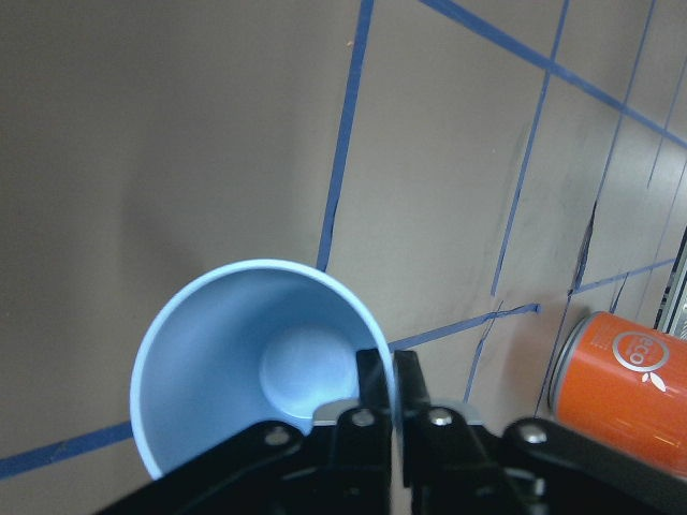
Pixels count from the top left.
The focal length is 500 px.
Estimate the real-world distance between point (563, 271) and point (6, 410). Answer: Around 0.584 m
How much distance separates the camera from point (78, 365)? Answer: Around 0.213 m
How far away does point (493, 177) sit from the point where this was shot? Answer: Around 0.424 m
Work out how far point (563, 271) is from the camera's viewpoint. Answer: Around 0.623 m
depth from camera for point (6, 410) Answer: Around 0.197 m
